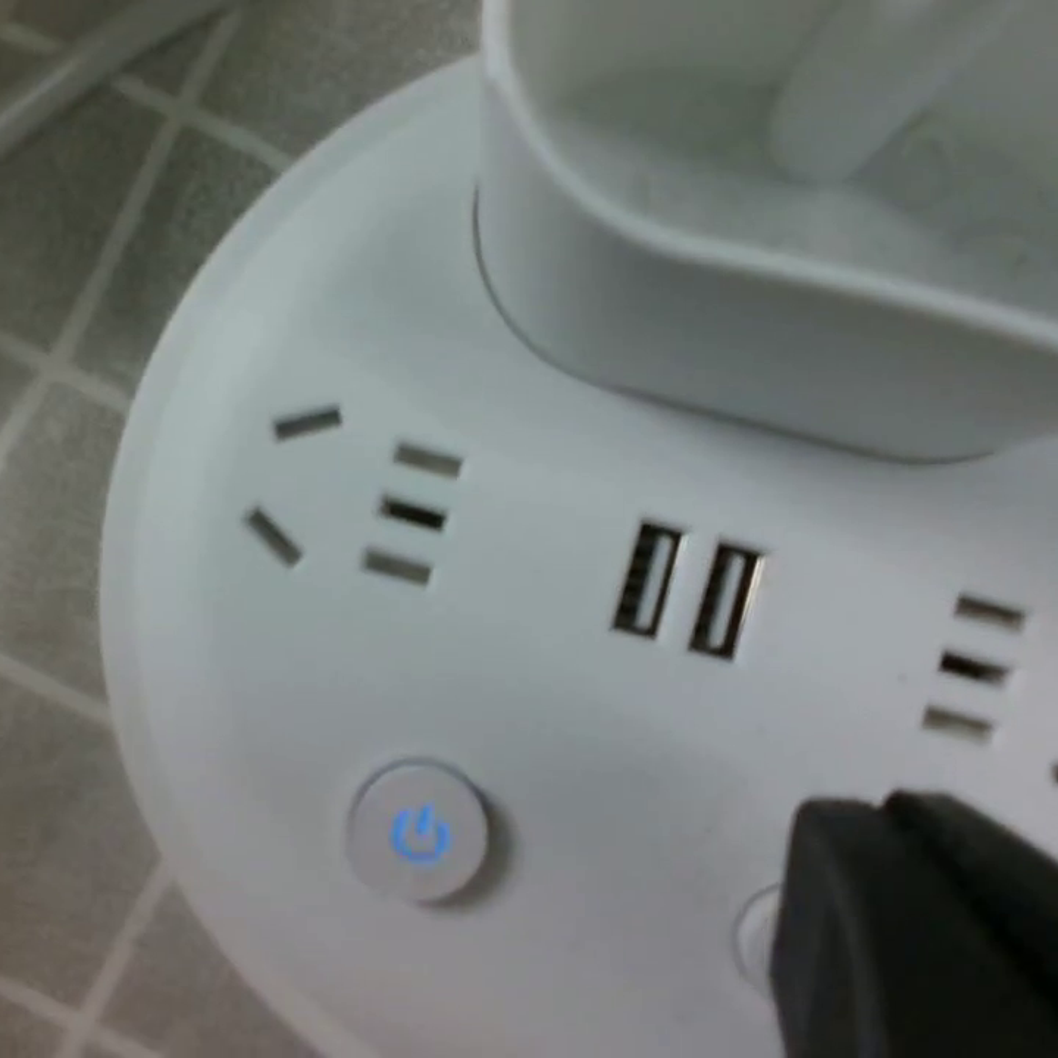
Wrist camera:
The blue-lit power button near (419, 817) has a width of 1.6 cm.
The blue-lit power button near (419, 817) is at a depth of 15.2 cm.
